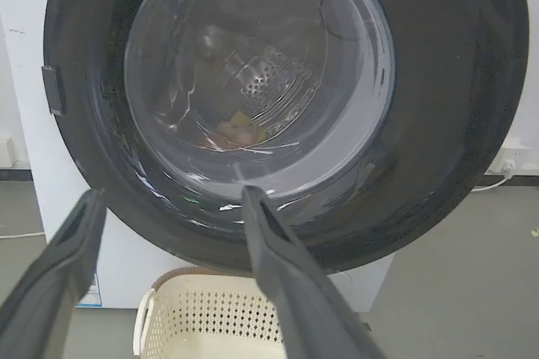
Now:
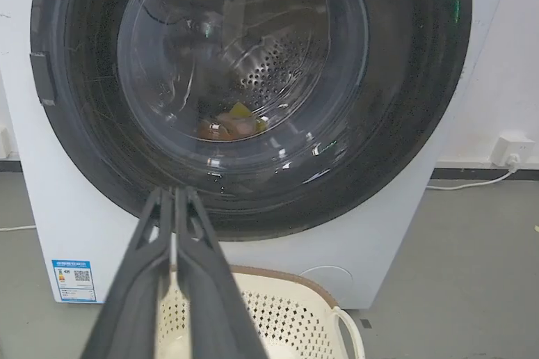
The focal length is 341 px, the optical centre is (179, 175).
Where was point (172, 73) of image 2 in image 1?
[175, 84]
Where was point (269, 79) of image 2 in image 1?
[268, 89]
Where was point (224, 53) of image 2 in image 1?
[225, 64]
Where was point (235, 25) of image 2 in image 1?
[235, 37]
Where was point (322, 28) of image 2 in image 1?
[317, 42]
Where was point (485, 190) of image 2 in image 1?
[481, 196]
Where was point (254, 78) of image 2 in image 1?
[253, 88]
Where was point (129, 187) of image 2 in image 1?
[135, 193]
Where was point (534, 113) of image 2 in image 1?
[528, 120]
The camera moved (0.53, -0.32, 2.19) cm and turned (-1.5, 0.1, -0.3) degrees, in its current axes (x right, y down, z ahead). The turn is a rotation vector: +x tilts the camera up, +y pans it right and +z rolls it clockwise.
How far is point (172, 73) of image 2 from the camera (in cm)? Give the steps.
Match in image 1: (175, 84)
Lens distortion: small
Without the rotation = (175, 84) rotated by (1.5, -0.1, 0.3) degrees = (175, 74)
Parallax in x = 175 - 172 = 3 px, too small to triangulate
Estimated depth ≈ 47.5 cm
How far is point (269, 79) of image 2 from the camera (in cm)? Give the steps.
Match in image 1: (268, 89)
Lens distortion: small
Without the rotation = (268, 89) rotated by (1.5, -0.1, 0.3) degrees = (268, 80)
Parallax in x = 268 - 269 = -1 px, too small to triangulate
Estimated depth ≈ 47.4 cm
